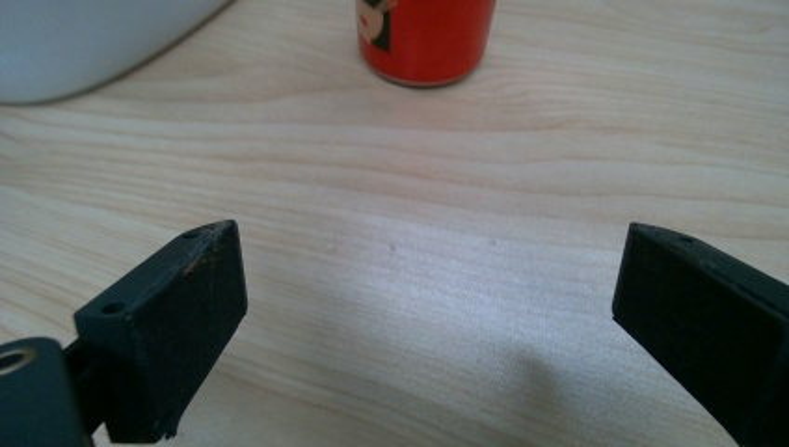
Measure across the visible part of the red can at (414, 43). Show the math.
Physical size ≈ 5.0 cm
Edge pixels: (360, 43), (484, 43)
Size in the image = 484 - 360 = 124 px
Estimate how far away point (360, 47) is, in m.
0.17
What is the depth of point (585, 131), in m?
0.16
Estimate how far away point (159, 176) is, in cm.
14.6
